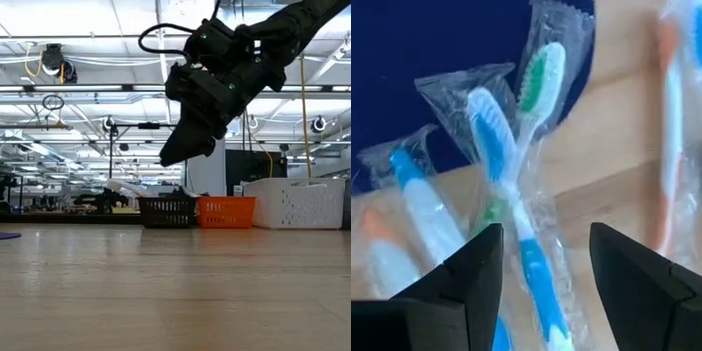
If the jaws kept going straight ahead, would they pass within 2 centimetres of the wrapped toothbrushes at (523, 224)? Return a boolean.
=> true
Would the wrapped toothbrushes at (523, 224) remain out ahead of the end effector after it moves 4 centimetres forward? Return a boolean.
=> false
